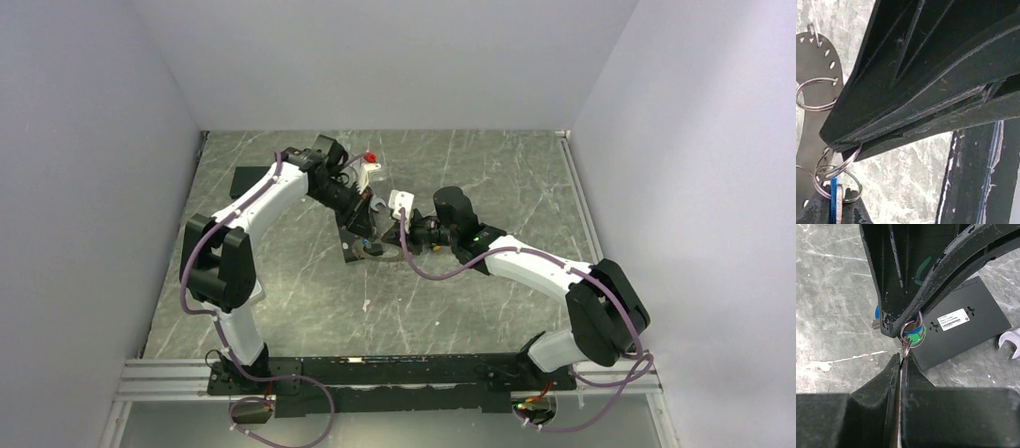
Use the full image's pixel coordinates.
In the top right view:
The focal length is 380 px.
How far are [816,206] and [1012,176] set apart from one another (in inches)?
15.40

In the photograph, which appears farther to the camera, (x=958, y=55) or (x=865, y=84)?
(x=865, y=84)

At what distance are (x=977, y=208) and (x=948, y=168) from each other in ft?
0.214

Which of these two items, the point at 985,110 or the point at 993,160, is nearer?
the point at 985,110

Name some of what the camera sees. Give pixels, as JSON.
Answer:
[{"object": "small wire ring", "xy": [837, 169]}]

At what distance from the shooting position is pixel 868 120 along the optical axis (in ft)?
0.440

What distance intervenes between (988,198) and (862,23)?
0.793 ft

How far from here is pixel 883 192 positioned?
347 mm

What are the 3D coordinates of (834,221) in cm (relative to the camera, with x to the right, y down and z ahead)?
(-2.1, 3.1, 10.5)

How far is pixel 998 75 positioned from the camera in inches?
4.40

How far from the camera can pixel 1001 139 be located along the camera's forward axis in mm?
453

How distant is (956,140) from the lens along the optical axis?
414 millimetres

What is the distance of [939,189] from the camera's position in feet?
1.299

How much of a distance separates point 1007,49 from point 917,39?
3.6cm

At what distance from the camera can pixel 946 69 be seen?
0.365ft

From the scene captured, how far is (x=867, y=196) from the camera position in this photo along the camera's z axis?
0.336 metres

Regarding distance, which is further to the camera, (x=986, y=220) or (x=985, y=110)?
(x=986, y=220)

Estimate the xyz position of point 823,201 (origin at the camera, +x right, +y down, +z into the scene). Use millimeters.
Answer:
(-28, 29, 120)
